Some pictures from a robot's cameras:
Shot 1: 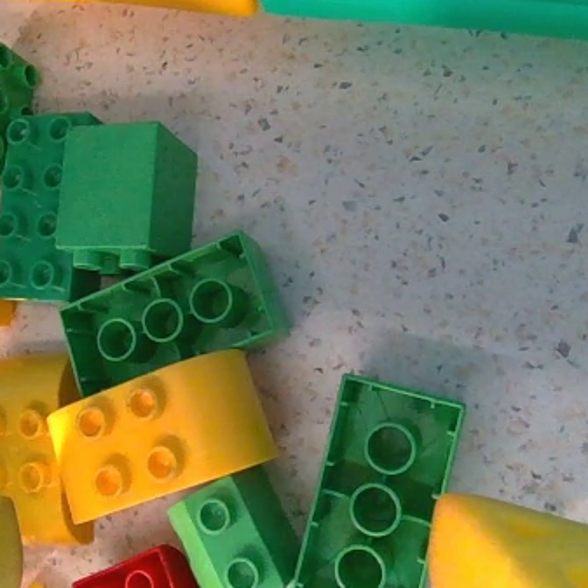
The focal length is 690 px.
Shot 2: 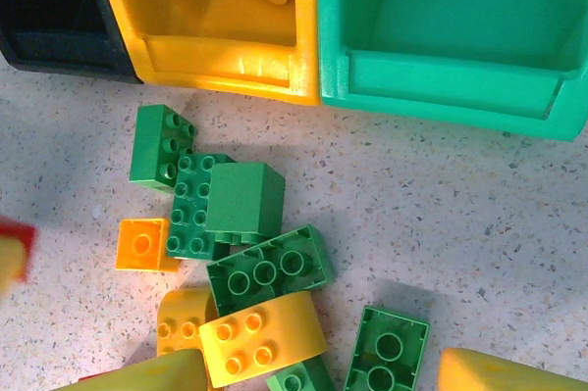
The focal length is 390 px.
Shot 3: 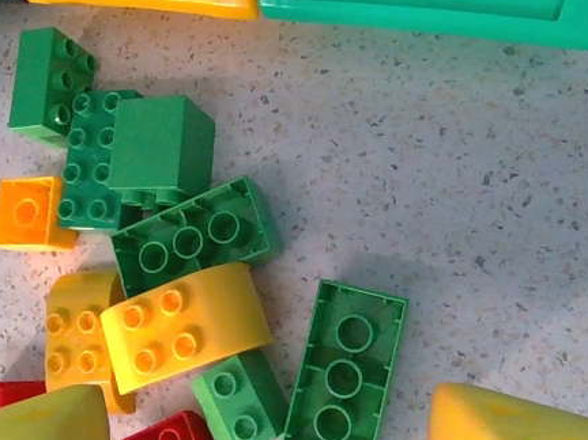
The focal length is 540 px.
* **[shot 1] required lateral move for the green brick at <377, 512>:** right
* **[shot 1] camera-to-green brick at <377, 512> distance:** 18 cm
